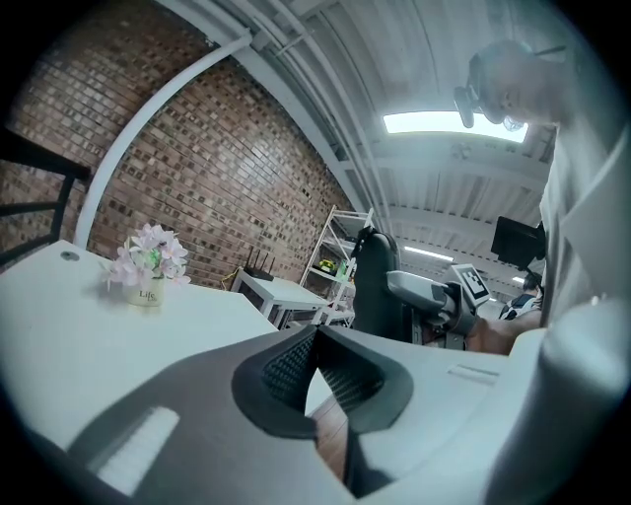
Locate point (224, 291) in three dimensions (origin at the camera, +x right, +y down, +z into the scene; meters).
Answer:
(-0.422, 0.196, 0.628)

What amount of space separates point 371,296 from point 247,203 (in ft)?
4.40

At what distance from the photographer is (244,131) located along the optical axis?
1.00 meters

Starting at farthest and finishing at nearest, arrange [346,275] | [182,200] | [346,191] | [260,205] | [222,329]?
[346,191], [346,275], [260,205], [182,200], [222,329]

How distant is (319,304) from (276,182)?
126.4 cm

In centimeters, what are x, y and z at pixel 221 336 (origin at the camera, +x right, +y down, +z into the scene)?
(-25.3, 23.7, 33.4)

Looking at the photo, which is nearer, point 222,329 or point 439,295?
point 439,295

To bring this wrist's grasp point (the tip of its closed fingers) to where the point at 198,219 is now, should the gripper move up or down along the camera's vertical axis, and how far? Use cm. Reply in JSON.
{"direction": "up", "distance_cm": 28.6}

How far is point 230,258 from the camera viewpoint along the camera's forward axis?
122.6 centimetres

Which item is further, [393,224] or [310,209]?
[393,224]

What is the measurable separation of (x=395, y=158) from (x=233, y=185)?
6.143 ft

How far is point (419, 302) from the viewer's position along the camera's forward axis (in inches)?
5.30

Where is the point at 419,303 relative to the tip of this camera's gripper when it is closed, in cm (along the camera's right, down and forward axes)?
(10.5, 0.4, 2.5)

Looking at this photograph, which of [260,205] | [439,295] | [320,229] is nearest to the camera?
[439,295]

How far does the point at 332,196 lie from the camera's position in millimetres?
2142

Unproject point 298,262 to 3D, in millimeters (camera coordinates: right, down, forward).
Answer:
(-204, 167, 1923)

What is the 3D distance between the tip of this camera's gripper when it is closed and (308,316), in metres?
2.63

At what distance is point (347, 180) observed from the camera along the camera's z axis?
2.33 meters

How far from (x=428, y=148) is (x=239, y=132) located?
2060 mm

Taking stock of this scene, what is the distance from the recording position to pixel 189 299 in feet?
1.35

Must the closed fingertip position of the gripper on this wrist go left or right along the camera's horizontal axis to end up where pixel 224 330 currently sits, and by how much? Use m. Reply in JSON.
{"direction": "left", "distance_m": 0.269}

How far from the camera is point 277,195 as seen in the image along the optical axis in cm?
144.5

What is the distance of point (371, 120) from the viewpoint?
1489 mm

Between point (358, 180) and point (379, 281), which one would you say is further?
point (358, 180)

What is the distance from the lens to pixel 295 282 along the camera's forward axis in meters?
1.97

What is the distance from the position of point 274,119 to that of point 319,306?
1.89 m

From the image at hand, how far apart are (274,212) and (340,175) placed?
4.337 feet
